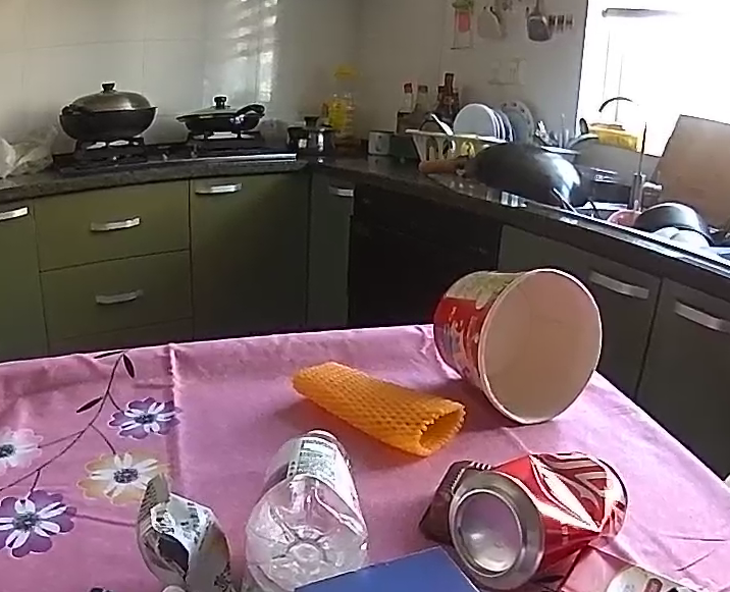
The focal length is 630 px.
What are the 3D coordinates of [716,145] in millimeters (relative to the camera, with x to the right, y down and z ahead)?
(851, -413, 1359)

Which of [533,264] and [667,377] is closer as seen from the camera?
[667,377]

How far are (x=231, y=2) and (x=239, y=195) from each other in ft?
2.906

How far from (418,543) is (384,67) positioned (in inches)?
89.35

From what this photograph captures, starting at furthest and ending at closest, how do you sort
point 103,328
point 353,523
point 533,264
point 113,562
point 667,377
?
point 103,328
point 533,264
point 667,377
point 113,562
point 353,523

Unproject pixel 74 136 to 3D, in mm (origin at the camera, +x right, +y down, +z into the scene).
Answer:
(-909, -544, 1811)

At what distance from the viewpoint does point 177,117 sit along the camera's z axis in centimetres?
204.7

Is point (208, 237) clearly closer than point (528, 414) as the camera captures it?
No

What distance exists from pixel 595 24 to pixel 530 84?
0.297 metres

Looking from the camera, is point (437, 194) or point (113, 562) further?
point (437, 194)

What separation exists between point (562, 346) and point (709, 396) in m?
0.532

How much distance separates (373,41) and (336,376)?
219.6 cm

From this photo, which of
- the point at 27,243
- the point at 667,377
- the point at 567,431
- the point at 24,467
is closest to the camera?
the point at 24,467

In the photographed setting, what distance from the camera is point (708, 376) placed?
897 millimetres

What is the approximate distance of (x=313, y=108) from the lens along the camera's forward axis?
2.469 meters

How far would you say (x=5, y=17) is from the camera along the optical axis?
1775mm

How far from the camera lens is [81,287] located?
5.603 feet

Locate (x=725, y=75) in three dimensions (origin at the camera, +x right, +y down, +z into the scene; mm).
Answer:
(932, -636, 1410)

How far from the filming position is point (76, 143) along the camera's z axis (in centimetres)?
188.6

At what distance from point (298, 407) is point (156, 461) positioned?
14.0cm

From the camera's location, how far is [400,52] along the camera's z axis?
7.602ft

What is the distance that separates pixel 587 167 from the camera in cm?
162.9

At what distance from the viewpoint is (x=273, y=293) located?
204.2 cm
